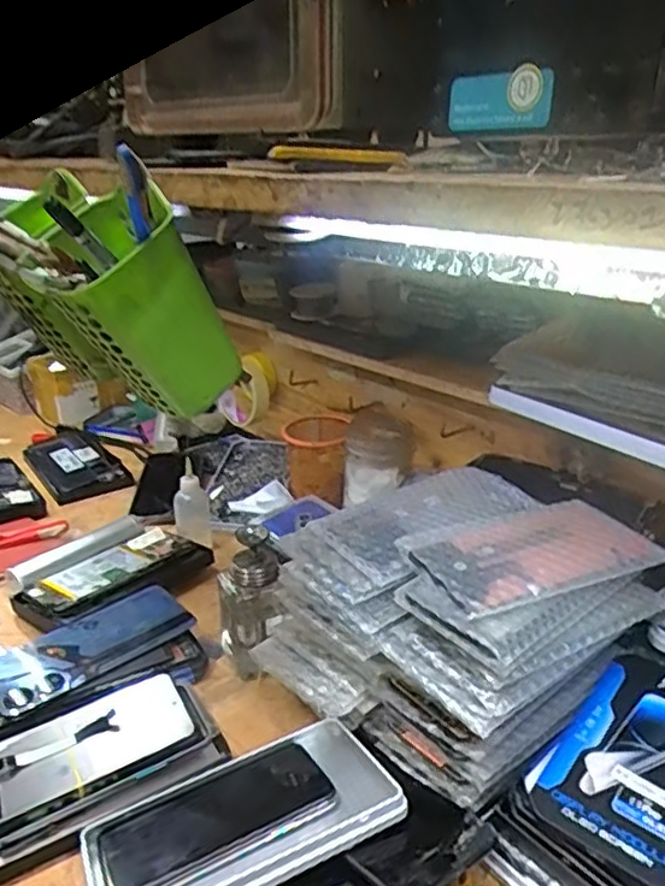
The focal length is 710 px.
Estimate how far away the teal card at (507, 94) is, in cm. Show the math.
Edges: (448, 100), (553, 95)
Physical size across the line of sight ≈ 5.1 cm
Size in pixels = √((553 − 448)² + (100 − 95)²) = 105 px
Distance from the camera = focal length × physical size / size in pixels = 710 × 5.1 / 105 = 34.5 cm
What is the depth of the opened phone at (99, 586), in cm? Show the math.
Edges: (27, 623), (197, 543)
Physical size across the line of sight ≈ 18.6 cm
Size in pixels = √((197 − 27)² + (623 − 543)²) = 188 px
Distance from the camera = focal length × physical size / size in pixels = 710 × 18.6 / 188 = 70.2 cm
